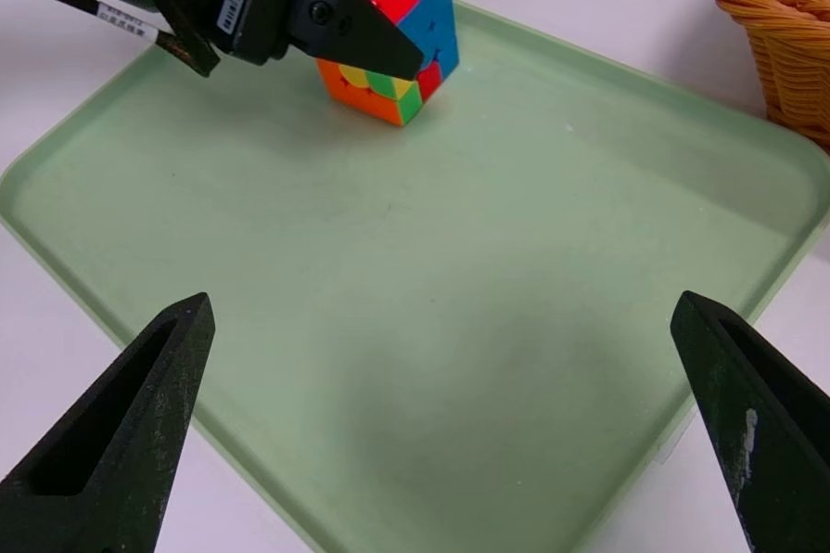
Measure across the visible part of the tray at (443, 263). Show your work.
True span ≈ 27.2 cm
Edge pixels: (214, 445), (600, 58)
Span in pixels = √((600 - 214)² + (445 - 58)²) = 547 px
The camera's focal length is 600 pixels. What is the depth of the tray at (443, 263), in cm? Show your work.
Distance from the camera = focal length × true span / span in pixels = 600 × 27.2 / 547 = 29.8 cm
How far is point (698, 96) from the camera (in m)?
0.286
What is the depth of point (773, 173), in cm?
26.8
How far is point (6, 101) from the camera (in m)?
0.420
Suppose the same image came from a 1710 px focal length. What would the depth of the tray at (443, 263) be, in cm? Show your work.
Distance from the camera = focal length × true span / span in pixels = 1710 × 27.2 / 547 = 85.0 cm
